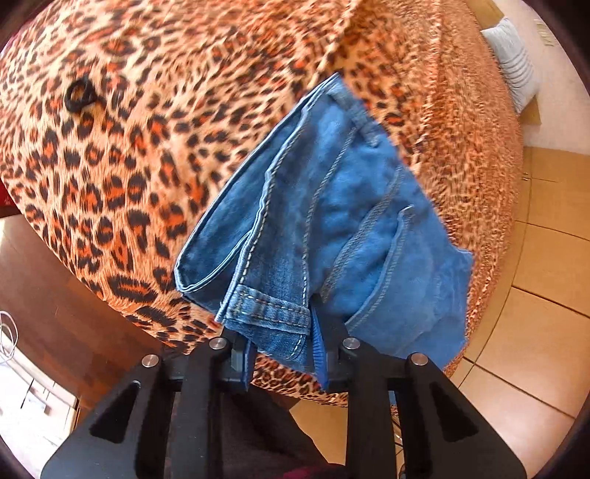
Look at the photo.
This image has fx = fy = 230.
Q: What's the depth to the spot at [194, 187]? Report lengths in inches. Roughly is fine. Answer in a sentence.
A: The depth of the spot at [194, 187] is 6 inches.
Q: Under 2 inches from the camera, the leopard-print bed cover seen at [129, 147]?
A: No.
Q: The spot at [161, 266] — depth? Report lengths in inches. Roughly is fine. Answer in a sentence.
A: From where the picture was taken, the spot at [161, 266] is about 6 inches away.
